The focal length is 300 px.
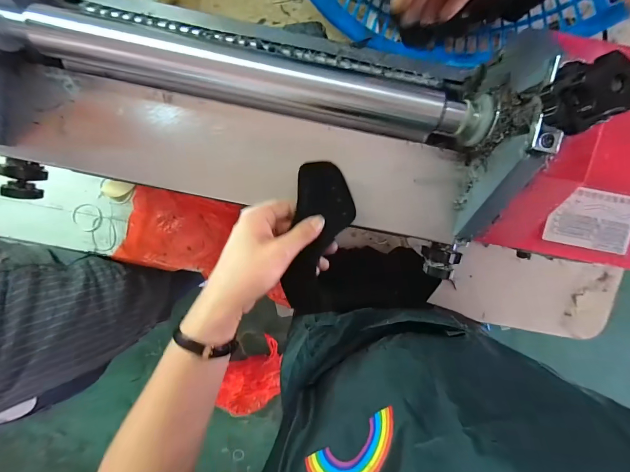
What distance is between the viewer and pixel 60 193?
20.26 inches

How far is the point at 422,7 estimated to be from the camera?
0.916 ft

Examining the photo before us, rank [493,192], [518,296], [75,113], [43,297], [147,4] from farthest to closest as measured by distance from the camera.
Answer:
[518,296] → [43,297] → [147,4] → [75,113] → [493,192]

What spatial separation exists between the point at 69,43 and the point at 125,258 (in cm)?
34.0

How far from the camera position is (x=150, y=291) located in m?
0.590

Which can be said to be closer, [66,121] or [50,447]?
[66,121]

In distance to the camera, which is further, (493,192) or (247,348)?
(247,348)

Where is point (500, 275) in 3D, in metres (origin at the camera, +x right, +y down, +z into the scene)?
(0.328, 0.070, 0.537)

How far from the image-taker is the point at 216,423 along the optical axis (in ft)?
4.150

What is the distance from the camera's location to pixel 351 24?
17.43 inches

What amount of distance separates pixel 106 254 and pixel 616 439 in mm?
648

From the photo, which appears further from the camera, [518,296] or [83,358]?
[518,296]

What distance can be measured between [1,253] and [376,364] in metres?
0.523

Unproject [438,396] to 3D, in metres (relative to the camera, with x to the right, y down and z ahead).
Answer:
(0.089, 0.116, 0.219)

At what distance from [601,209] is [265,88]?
38.3 centimetres

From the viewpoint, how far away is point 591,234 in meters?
0.336

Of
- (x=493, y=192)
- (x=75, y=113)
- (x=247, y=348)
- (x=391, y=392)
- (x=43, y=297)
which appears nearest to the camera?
(x=391, y=392)

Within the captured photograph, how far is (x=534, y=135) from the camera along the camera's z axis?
0.772 ft

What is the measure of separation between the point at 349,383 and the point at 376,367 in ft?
0.106

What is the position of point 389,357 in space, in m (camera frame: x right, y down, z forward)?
(0.077, 0.125, 0.313)

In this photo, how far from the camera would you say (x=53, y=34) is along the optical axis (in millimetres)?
276

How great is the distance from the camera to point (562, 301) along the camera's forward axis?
54.3cm

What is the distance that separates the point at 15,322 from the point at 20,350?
0.037 m
